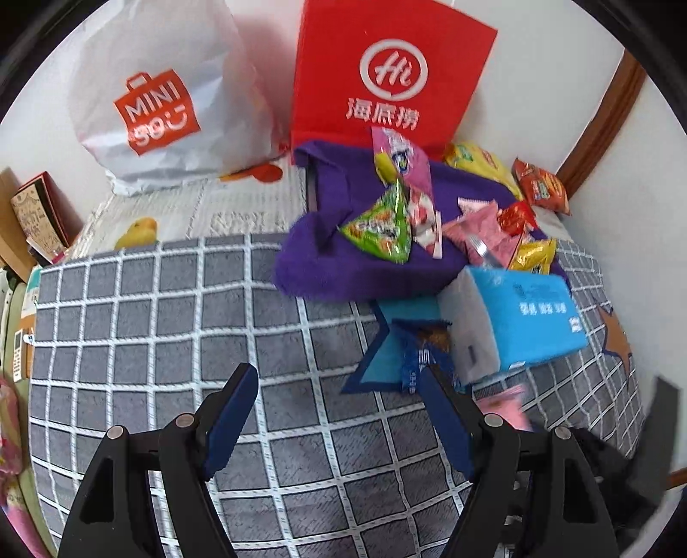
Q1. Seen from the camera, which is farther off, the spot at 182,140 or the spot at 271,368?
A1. The spot at 182,140.

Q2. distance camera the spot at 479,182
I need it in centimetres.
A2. 34.5 centimetres.

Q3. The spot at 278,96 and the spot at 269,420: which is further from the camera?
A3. The spot at 278,96.

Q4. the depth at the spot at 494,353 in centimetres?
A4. 15.8 centimetres.

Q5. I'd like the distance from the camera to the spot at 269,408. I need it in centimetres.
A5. 16.4 centimetres.

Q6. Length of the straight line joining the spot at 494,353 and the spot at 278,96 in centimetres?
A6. 38.8 centimetres.

